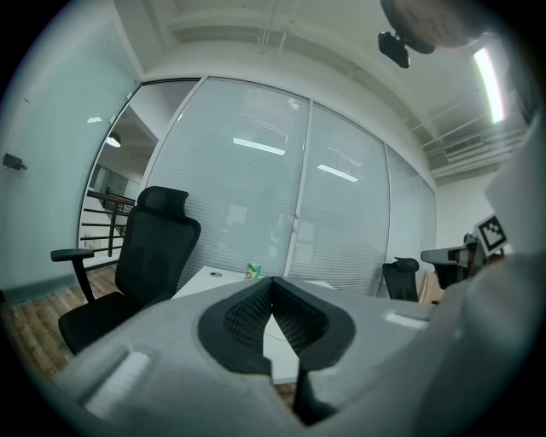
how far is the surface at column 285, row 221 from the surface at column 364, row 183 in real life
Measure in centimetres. I get 88.3 centimetres.
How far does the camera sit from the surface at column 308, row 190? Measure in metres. That's 0.908 metres.
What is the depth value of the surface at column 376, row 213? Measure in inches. I'd estimate 41.9 inches.
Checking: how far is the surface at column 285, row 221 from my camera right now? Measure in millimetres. Its depth is about 858 millimetres.
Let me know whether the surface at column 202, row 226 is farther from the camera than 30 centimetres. Yes.
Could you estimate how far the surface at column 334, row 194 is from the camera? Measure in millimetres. Around 959 millimetres.
